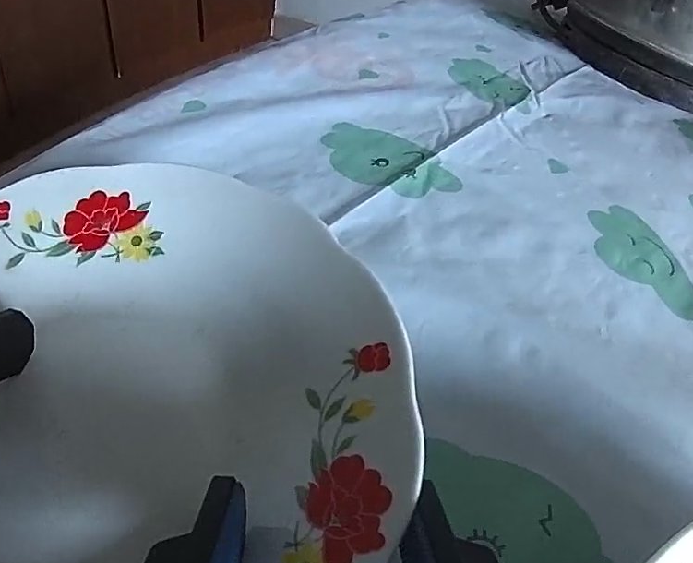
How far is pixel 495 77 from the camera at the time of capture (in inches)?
12.92

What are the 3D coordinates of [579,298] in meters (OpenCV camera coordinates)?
(0.085, 0.005, 0.197)

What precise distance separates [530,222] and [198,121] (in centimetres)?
15.6

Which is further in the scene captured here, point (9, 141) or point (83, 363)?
point (9, 141)

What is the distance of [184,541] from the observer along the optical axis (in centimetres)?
9.1

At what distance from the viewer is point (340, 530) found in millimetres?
108

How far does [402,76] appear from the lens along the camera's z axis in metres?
0.310

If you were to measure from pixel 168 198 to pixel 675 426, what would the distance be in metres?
0.181

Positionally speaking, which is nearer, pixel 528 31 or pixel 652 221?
pixel 652 221

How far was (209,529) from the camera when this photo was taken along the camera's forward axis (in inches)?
3.72

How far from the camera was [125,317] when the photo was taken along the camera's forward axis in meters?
0.165

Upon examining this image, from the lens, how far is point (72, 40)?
5.095ft

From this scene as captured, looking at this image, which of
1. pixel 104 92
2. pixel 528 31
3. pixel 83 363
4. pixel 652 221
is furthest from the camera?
pixel 104 92

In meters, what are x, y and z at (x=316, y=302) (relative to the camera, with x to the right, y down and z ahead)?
(-0.008, 0.006, 0.154)

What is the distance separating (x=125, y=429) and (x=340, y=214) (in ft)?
0.370

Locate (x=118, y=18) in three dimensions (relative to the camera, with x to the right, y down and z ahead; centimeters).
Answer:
(-74.1, -90.3, 165.2)

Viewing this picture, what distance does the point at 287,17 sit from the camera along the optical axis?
221.9cm

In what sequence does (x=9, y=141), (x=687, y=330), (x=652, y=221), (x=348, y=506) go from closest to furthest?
(x=348, y=506) → (x=687, y=330) → (x=652, y=221) → (x=9, y=141)

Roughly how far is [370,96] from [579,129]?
11.9 cm

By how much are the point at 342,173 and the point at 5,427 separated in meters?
0.162

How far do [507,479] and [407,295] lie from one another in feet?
0.229

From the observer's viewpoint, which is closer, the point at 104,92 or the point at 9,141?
the point at 9,141

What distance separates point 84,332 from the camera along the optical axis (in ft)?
0.526
